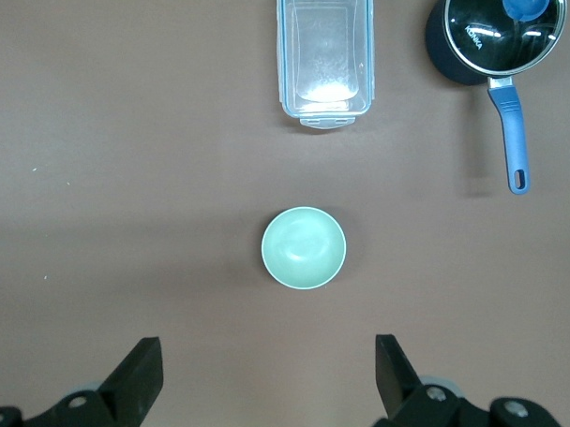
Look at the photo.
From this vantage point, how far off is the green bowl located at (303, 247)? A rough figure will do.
Around 0.63 m.
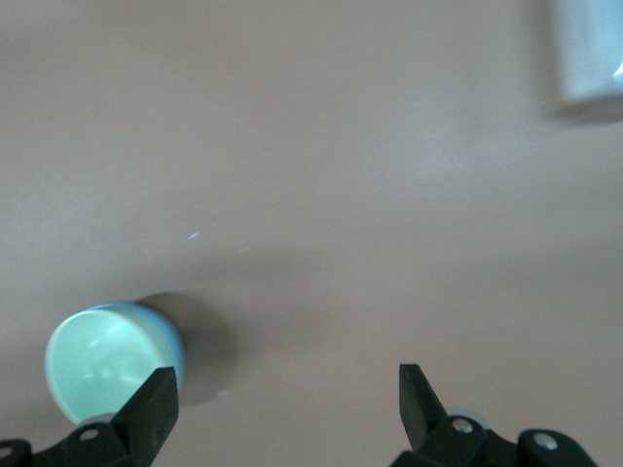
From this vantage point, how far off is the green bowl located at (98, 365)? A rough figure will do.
Around 0.40 m.
